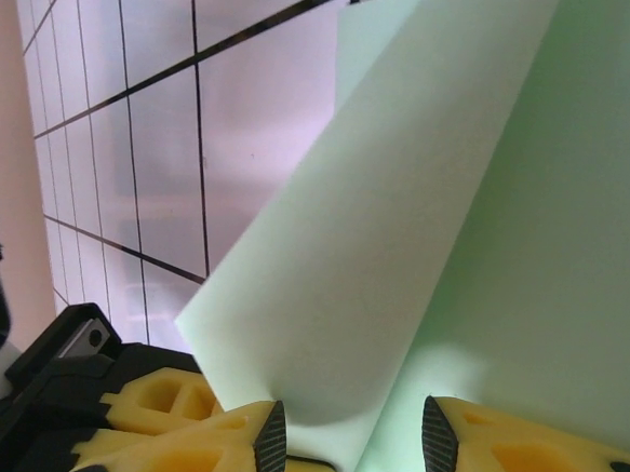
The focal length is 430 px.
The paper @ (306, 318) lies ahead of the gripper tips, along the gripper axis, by 1.0 inches.
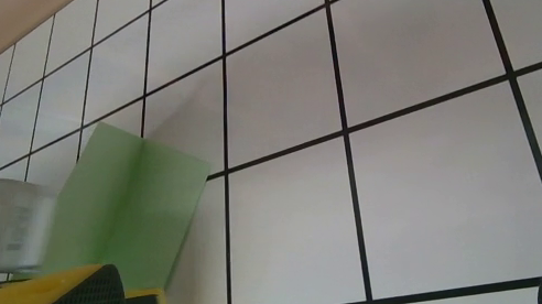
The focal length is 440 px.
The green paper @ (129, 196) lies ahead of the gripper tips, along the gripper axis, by 9.2 inches.
